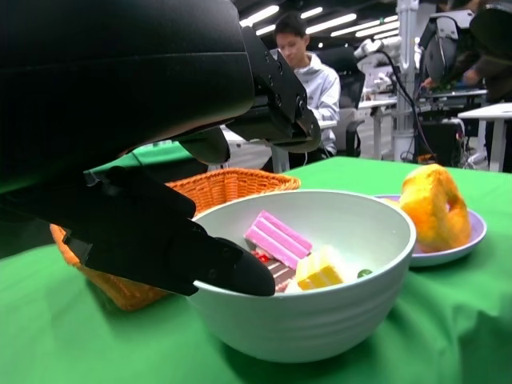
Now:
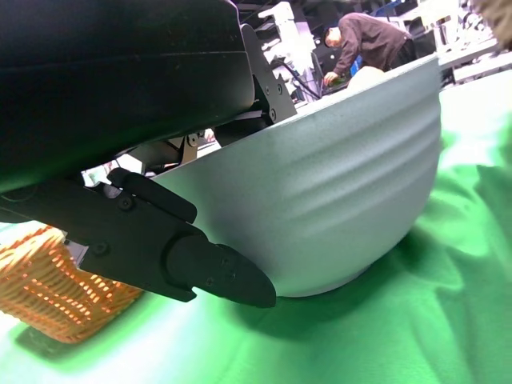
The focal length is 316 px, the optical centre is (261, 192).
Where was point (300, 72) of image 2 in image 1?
[402, 69]
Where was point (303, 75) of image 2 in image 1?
[404, 74]
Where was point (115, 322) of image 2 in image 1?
[154, 307]
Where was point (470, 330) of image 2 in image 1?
out of view
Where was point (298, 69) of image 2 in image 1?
[401, 65]
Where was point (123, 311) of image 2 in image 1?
[161, 299]
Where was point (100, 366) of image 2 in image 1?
[136, 343]
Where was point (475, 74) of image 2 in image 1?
out of view
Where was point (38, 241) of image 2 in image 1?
hidden
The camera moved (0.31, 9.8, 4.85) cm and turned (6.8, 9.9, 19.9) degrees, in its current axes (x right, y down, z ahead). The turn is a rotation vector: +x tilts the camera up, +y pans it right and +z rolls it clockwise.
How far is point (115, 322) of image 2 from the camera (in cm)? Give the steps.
Match in image 1: (154, 307)
Lens distortion: small
Without the rotation = (154, 307) rotated by (-6.8, -9.9, -19.9) degrees = (141, 405)
Disparity in y = 405 - 322 = 83 px
Pixels from centre = 405 - 192 = 213 px
Depth = (focal length · move down - pixels from centre · move ahead) / disparity = (316 · 9.8 - 213 · 4.85) / 83 = (3096.8 - 1033.05) / 83 = 2063.75 / 83 = 24.9 cm
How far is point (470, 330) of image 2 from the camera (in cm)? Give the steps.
Match in image 1: out of view, so can't triangulate
Depth by eye ≈ 12.5 cm
